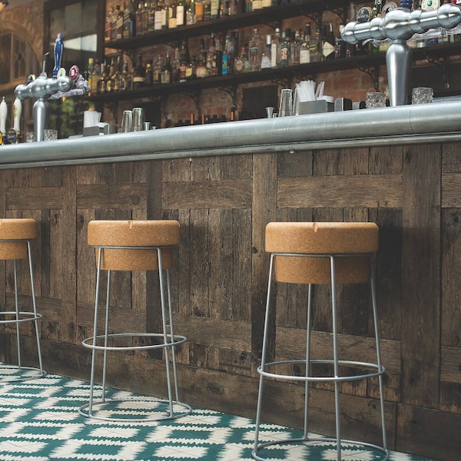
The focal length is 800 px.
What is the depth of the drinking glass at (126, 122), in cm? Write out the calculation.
Edge pixels: (126, 110), (126, 132)
Physical size ≈ 11.0 cm
Size in the image = 132 - 110 = 22 px
Distance = focal length · physical size / size in the image = 800 · 11.0 / 22 = 400.0 cm
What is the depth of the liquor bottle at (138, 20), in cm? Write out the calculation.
Edge pixels: (138, 1), (138, 35)
Physical size ≈ 29.1 cm
Size in the image = 35 - 1 = 34 px
Distance = focal length · physical size / size in the image = 800 · 29.1 / 34 = 684.7 cm
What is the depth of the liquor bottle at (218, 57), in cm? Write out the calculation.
Edge pixels: (219, 35), (217, 74)
Physical size ≈ 31.6 cm
Size in the image = √((219 - 217)² + (74 - 35)²) = 39 px
Distance = focal length · physical size / size in the image = 800 · 31.6 / 39 = 648.2 cm
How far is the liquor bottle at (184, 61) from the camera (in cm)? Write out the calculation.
Edge pixels: (185, 41), (184, 81)
Physical size ≈ 33.9 cm
Size in the image = √((185 - 184)² + (81 - 41)²) = 40 px
Distance = focal length · physical size / size in the image = 800 · 33.9 / 40 = 678.0 cm
